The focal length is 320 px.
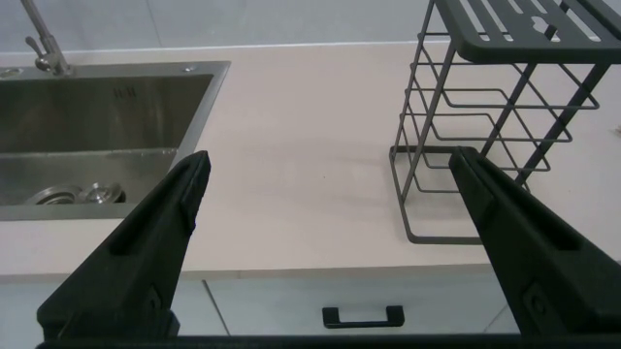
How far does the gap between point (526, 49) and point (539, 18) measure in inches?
1.91

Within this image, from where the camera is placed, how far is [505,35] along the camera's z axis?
0.217m

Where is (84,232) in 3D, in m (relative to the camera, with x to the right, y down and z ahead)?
(-0.238, 0.056, 0.334)

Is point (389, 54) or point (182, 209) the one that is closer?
point (182, 209)

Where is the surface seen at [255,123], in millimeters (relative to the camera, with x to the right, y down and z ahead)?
(-81, -84, 476)

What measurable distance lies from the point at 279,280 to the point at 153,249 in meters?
0.269

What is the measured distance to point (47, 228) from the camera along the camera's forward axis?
13.31 inches

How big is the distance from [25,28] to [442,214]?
87.2cm

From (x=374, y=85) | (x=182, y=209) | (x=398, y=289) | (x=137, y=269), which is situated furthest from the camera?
(x=374, y=85)

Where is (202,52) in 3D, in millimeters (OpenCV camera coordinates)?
(-230, -270, 675)

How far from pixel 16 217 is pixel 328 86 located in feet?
1.510

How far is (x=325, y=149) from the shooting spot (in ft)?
1.411

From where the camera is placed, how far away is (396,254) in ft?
1.029

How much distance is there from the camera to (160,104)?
24.33 inches

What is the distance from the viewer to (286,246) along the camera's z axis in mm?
320

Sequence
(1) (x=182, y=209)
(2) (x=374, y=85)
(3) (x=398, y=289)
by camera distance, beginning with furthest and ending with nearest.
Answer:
(2) (x=374, y=85) → (3) (x=398, y=289) → (1) (x=182, y=209)

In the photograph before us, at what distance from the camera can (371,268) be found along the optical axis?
304mm

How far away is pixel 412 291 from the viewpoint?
0.361m

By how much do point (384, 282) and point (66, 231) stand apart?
0.345 m

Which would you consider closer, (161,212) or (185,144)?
(161,212)

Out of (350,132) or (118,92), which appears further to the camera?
(118,92)

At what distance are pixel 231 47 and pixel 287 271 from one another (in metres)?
0.559

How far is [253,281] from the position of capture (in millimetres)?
333
